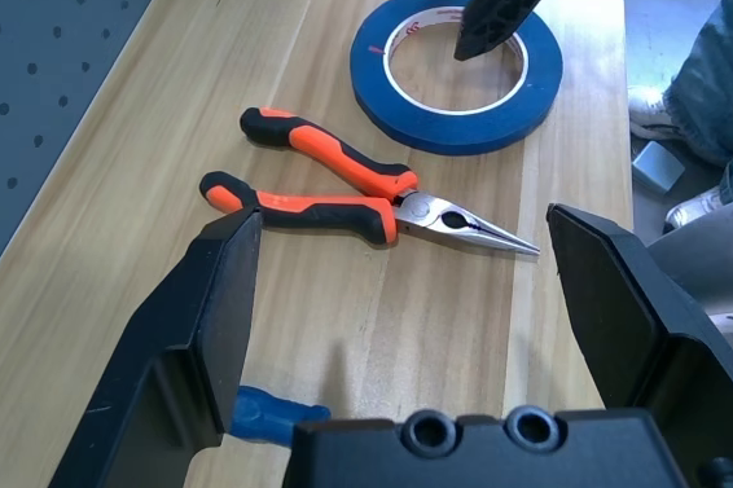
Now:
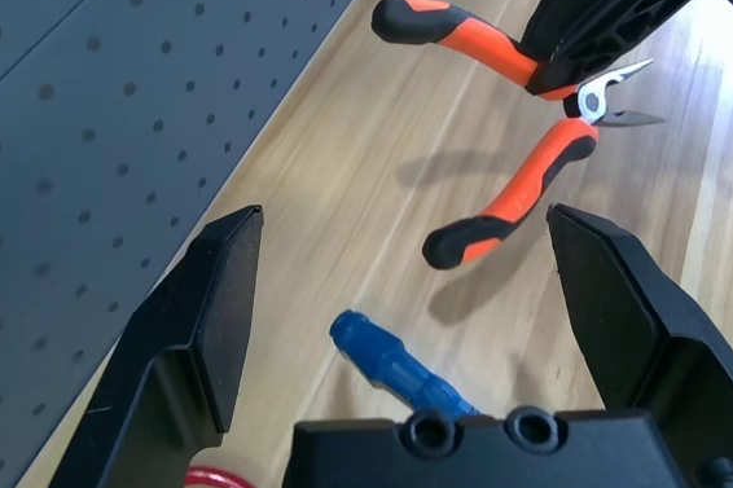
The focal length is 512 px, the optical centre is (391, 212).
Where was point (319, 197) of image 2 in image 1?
[112, 262]
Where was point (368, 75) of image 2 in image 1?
[159, 110]
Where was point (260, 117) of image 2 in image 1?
[28, 181]
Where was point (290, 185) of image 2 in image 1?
[76, 255]
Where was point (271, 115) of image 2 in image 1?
[45, 176]
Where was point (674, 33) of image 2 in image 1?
hidden
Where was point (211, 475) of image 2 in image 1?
out of view
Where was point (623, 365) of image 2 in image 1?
on the gripper
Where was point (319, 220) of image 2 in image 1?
[115, 290]
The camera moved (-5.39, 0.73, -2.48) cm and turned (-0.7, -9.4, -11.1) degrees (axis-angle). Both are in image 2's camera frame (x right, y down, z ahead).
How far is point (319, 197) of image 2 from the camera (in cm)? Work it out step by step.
Match in image 1: (112, 262)
Lens distortion: small
With the camera's turn undone = (112, 262) rotated by (0.7, 9.4, 11.1) degrees = (209, 209)
Parallax in x = 209 − 319 = -110 px
Pixels from centre = 209 − 391 = -182 px
Depth = (focal length × move right − pixels from centre × move ahead) / parallax = (512 × (-5.39) − (-182) × (-2.48)) / (-110) = (-2759.68 − 451.36) / (-110) = -3211.04 / (-110) = 29.2 cm
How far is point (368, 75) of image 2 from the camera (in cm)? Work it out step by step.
Match in image 1: (159, 110)
Lens distortion: small
With the camera's turn undone = (159, 110) rotated by (0.7, 9.4, 11.1) degrees = (276, 76)
Parallax in x = 276 − 368 = -92 px
Pixels from centre = 276 − 391 = -115 px
Depth = (focal length × move right − pixels from centre × move ahead) / parallax = (512 × (-5.39) − (-115) × (-2.48)) / (-92) = (-2759.68 − 285.2) / (-92) = -3044.88 / (-92) = 33.1 cm
